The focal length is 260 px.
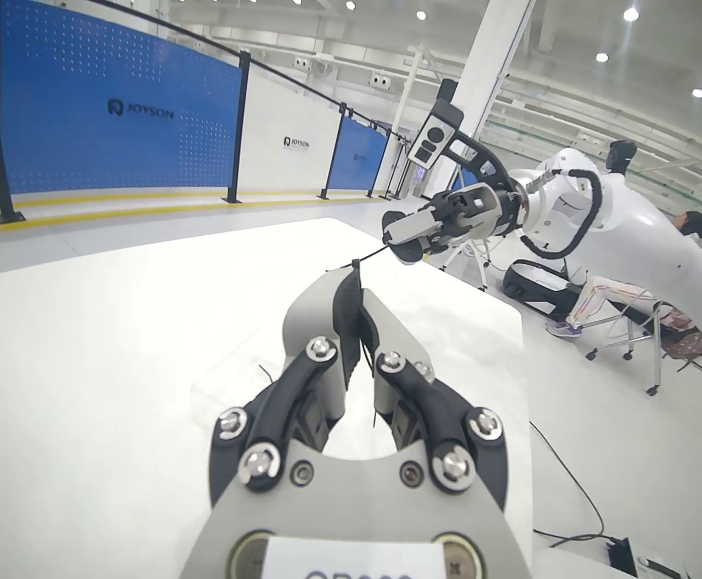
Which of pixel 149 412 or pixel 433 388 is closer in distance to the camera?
pixel 433 388

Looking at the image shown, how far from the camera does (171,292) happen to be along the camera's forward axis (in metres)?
0.331

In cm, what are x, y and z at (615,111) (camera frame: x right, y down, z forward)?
(394.9, -271.7, 355.0)

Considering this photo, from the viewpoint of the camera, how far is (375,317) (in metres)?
0.117

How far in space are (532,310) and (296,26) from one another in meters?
5.807

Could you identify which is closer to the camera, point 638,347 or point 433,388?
point 433,388

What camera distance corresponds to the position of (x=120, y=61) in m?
1.392

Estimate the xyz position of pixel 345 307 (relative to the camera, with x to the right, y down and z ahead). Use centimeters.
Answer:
(-0.4, 0.8, 11.8)

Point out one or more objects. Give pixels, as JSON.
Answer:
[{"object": "zip tie", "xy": [355, 264]}]

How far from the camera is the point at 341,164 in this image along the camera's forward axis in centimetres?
361.9

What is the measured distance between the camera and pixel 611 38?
2694 mm

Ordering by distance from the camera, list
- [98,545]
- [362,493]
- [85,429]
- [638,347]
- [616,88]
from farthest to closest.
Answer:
[616,88]
[638,347]
[85,429]
[98,545]
[362,493]

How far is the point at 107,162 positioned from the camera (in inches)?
63.31

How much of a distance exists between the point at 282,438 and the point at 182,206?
262.3cm

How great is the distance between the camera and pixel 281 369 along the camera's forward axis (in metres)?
0.278

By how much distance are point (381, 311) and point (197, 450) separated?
0.603 ft

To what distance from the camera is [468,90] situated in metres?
2.863

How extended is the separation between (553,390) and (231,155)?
119.10 inches
